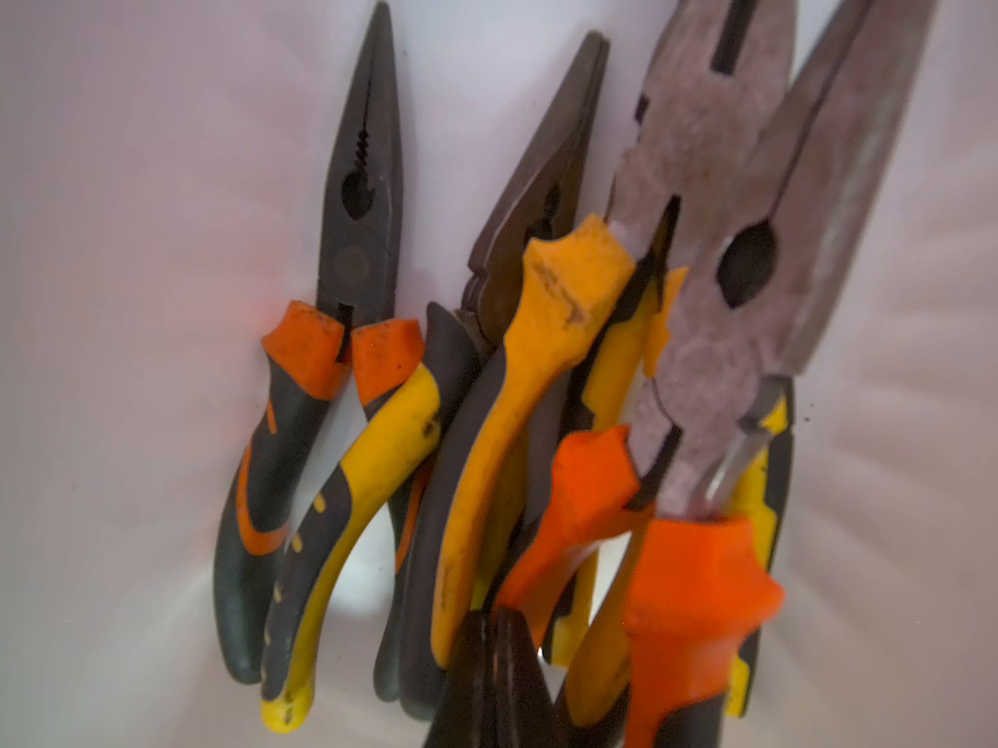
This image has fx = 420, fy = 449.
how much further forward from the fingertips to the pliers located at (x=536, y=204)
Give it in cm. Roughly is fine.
The along-axis distance from the fingertips to the pliers located at (x=536, y=204) works out to 3cm.

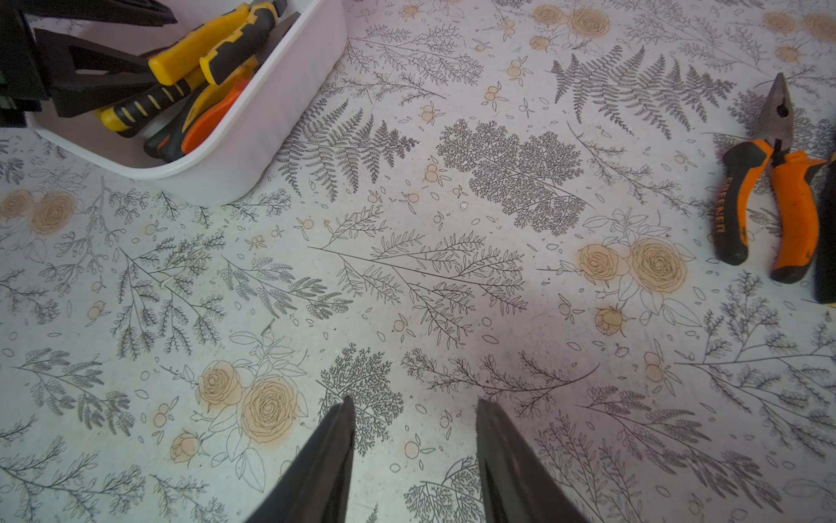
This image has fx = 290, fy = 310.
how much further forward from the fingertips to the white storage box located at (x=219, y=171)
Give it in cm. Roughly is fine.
The along-axis distance from the fingertips to the white storage box located at (x=219, y=171) works out to 14cm.

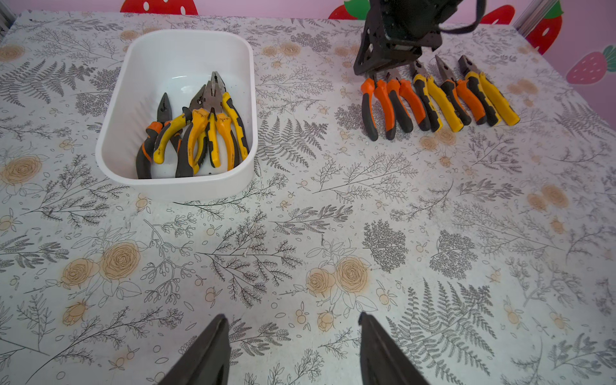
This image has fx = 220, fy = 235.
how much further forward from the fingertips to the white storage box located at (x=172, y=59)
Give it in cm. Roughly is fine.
The along-axis distance from the fingertips to the white storage box located at (x=172, y=59) works out to 30cm.

